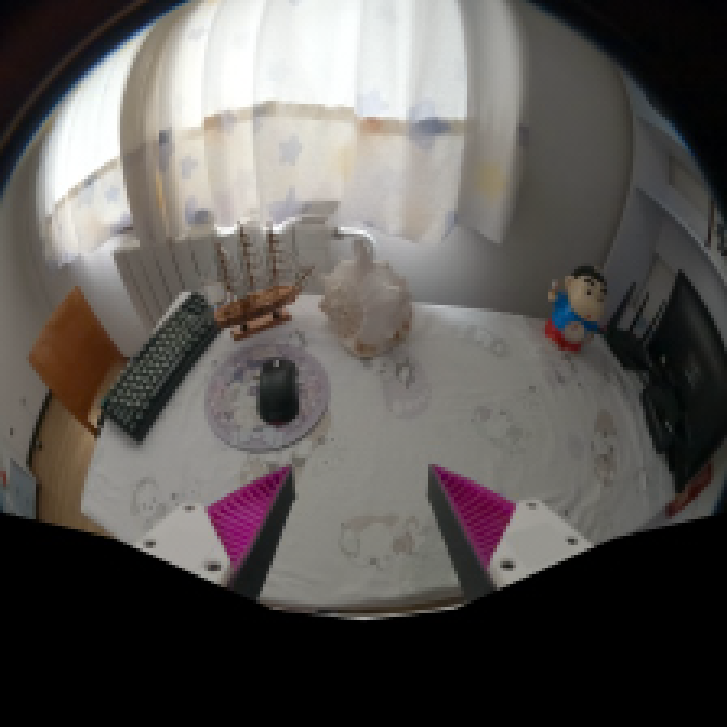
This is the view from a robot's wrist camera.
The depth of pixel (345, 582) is 0.28 m.
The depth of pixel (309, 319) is 0.60 m.
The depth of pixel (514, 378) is 0.53 m.
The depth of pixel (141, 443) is 0.37 m.
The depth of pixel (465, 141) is 0.51 m.
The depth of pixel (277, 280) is 0.53 m.
